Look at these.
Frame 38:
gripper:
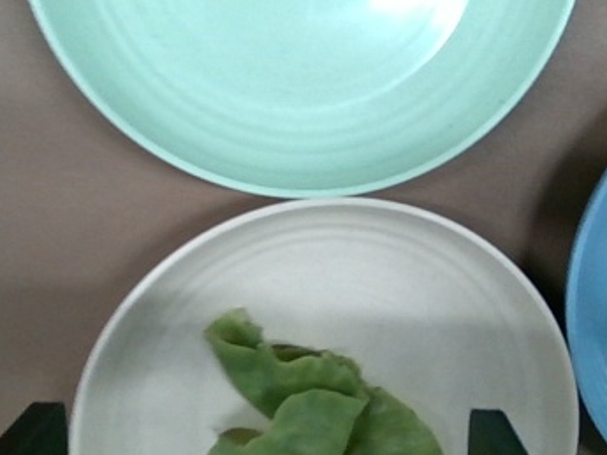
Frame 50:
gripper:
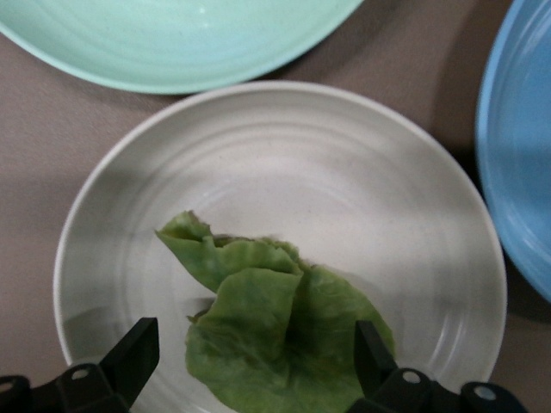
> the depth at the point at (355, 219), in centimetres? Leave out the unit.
15.8
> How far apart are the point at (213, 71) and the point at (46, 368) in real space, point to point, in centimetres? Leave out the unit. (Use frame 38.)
13.8
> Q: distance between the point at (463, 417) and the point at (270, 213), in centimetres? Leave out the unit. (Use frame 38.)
12.7
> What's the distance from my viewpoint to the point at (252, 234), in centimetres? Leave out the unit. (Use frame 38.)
26.0
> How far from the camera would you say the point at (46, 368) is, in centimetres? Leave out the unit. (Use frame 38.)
28.0
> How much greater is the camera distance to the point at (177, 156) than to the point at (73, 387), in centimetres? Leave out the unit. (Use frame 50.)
5.3
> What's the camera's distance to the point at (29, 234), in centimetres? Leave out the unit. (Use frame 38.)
26.7
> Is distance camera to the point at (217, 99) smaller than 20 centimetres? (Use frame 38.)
no
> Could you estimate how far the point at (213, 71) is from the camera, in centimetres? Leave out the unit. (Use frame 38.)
25.1
